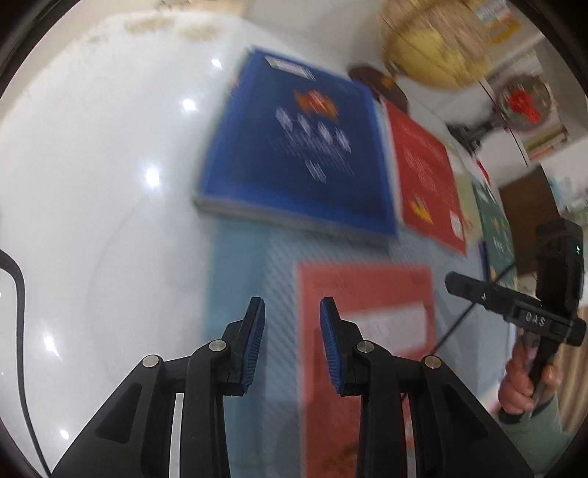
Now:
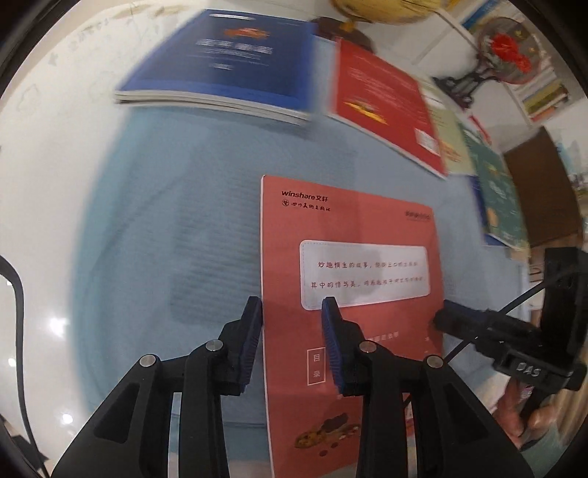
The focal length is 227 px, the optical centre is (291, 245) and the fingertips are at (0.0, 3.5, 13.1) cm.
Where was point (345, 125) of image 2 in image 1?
[409, 235]
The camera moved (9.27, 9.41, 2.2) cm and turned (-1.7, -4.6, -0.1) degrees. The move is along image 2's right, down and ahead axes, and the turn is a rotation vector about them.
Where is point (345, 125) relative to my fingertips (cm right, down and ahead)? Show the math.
Same point in image 1: (409, 235)
Lens distortion: too large to triangulate
Estimated depth ~ 18.5 cm
Right of the camera ~ 5.0 cm
Down from the camera ~ -11.0 cm
From the fingertips = (right, down, depth) - fingertips = (5.0, -11.0, 18.5) - (0.0, 3.5, 13.1) = (5.0, -14.5, 5.4) cm
Between the fingers? no
